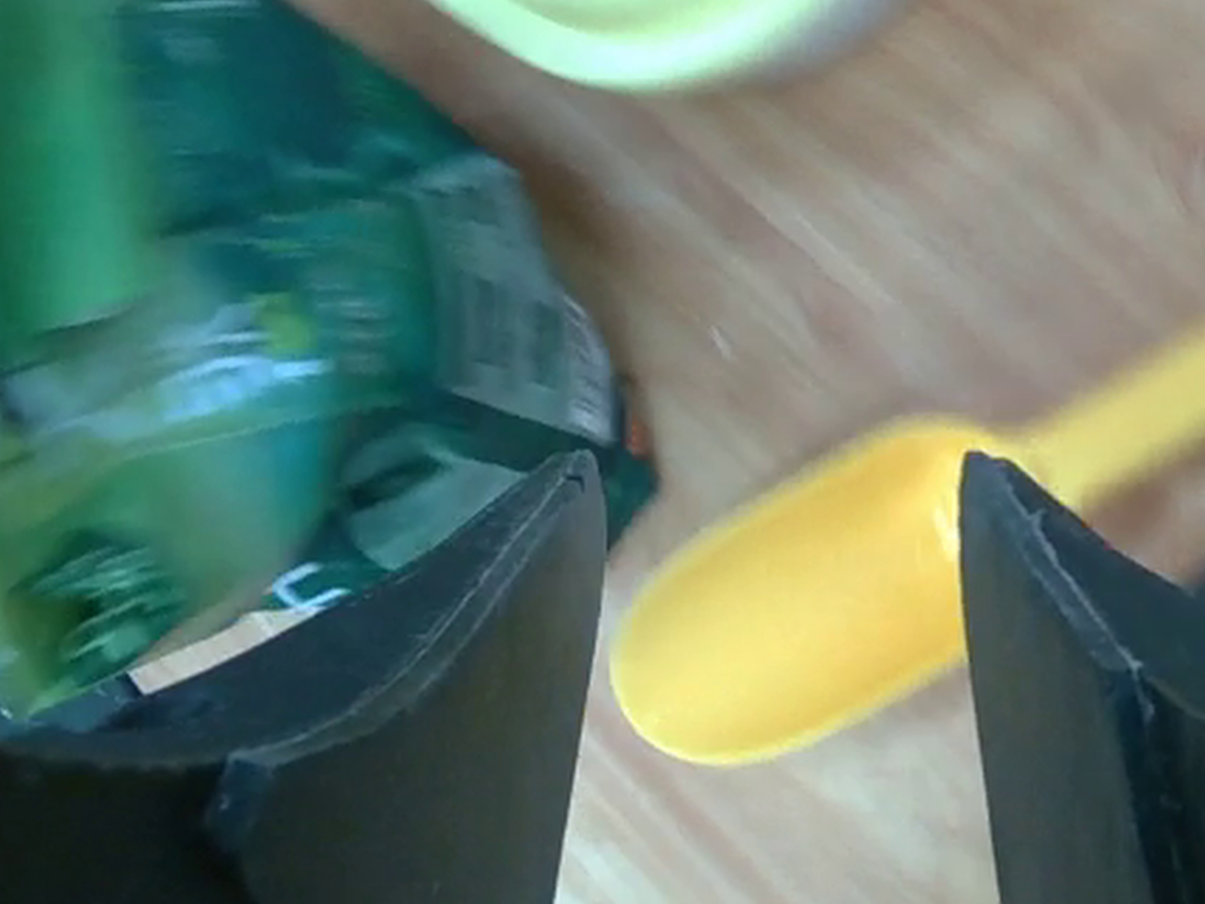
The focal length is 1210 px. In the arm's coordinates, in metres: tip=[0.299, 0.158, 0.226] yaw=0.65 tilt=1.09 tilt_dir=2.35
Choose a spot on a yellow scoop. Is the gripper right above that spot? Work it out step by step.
Yellow scoop: at (793, 627)
Where the gripper would land: (941, 542)
Error right in the image ~ -0.036 m
Error up in the image ~ -0.023 m
Image right, in the arm's axes = (cos(yaw), sin(yaw)) = (cos(0.65), sin(0.65)) = (0.796, 0.605)
Image up, in the arm's axes = (-sin(yaw), cos(yaw)) = (-0.605, 0.796)
Move = error right * image right + error up * image up = -0.036 * (0.796, 0.605) + (-0.023) * (-0.605, 0.796) = (-0.015, -0.040) m
Target = tip + move = (0.299, 0.158) + (-0.015, -0.040) = (0.284, 0.118) m
Distance to move = sqrt((-0.015)**2 + (-0.040)**2) = 0.043 m
Lined up (within 0.02 m)? 0.043 >= 0.02, so no
